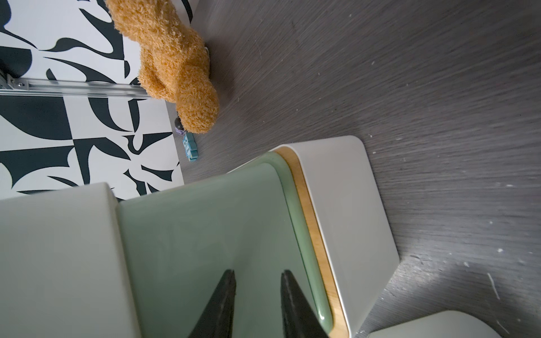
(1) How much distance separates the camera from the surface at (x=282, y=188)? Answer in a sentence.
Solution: The range from the camera to the surface at (x=282, y=188) is 0.128 metres.
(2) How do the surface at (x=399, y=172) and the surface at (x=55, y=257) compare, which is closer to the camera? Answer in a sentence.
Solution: In this photo, of the surface at (x=399, y=172) and the surface at (x=55, y=257), the one closer to the camera is the surface at (x=55, y=257).
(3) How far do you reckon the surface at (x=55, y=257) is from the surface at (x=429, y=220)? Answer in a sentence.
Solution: The straight-line distance between the surface at (x=55, y=257) and the surface at (x=429, y=220) is 0.227 metres.
